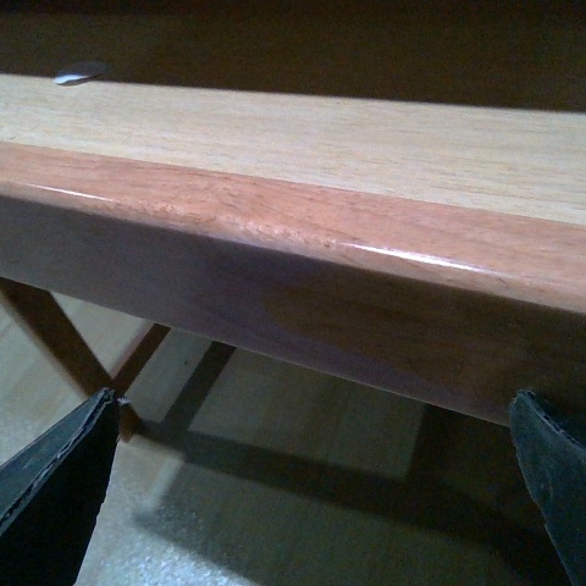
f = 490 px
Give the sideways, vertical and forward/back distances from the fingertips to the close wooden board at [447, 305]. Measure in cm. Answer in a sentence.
The end effector reaches the close wooden board at [447, 305] with its fingertips after moving 2.5 centimetres to the right, 2.3 centimetres up and 0.3 centimetres forward.
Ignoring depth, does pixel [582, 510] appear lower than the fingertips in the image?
Yes.
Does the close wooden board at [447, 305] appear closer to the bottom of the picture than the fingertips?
No.
